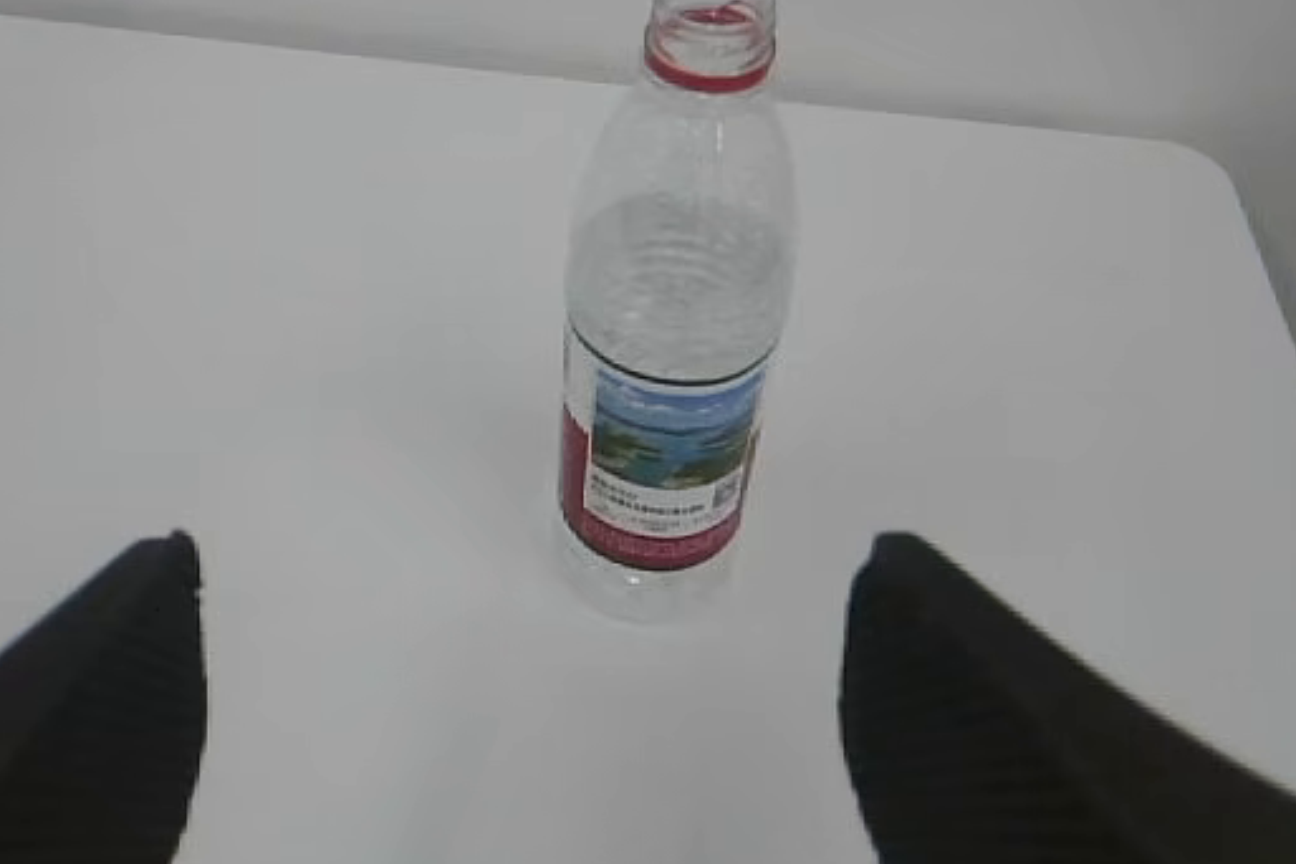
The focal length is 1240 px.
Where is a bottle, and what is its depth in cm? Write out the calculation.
Pixel: (678, 291)
Endpoints: (566, 290), (785, 298)
Size in pixels = sqrt((785 - 566)^2 + (298 - 290)^2) = 219 px
Physical size: about 5.9 cm
Depth = focal length * physical size / size in pixels = 1240 * 5.9 / 219 = 33.4 cm
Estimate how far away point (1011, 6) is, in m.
0.600
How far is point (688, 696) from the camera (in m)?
0.405
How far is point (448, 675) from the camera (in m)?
0.408
